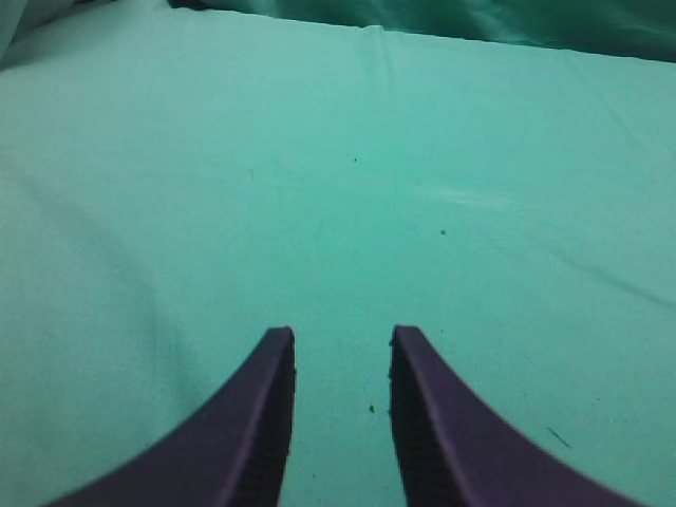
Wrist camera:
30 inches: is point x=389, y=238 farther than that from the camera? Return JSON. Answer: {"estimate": false}
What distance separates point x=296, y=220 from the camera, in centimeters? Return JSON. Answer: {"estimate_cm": 35.6}
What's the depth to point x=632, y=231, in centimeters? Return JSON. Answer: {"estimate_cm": 37.5}
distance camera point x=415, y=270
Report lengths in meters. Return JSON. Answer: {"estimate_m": 0.327}
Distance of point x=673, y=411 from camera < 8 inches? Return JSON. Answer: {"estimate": false}
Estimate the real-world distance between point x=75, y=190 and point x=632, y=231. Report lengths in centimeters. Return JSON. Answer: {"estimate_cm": 39.2}
